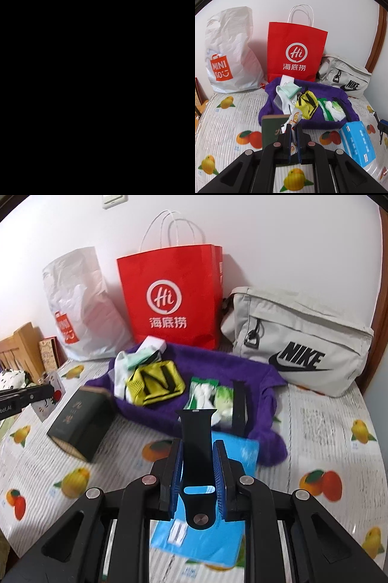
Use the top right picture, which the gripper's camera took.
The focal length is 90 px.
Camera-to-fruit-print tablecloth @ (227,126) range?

0.226 metres.

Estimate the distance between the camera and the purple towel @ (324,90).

0.415 metres.

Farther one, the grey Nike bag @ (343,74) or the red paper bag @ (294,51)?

The grey Nike bag.

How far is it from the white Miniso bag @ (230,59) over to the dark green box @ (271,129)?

0.235 metres.

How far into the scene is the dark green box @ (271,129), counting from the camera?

0.187 metres.

